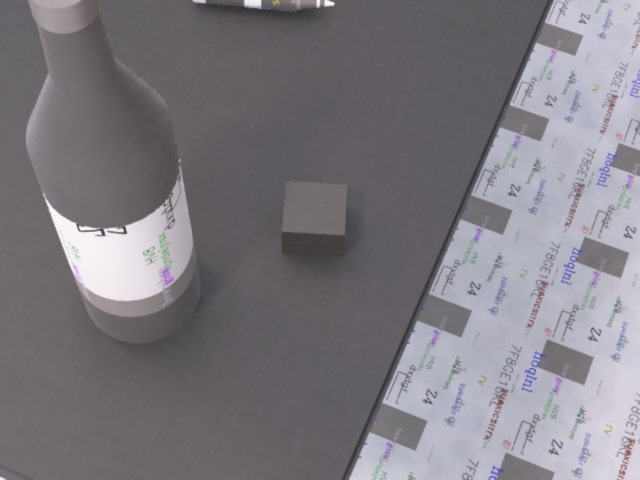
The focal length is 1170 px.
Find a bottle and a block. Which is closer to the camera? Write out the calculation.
Bottle: at (111, 179), depth ≈ 58.5 cm
Block: at (314, 218), depth ≈ 76.3 cm
Depths: 58.5 < 76.3
Closer to the camera: bottle
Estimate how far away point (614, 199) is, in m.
1.67
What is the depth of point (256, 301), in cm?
76.7
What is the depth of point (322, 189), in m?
0.77
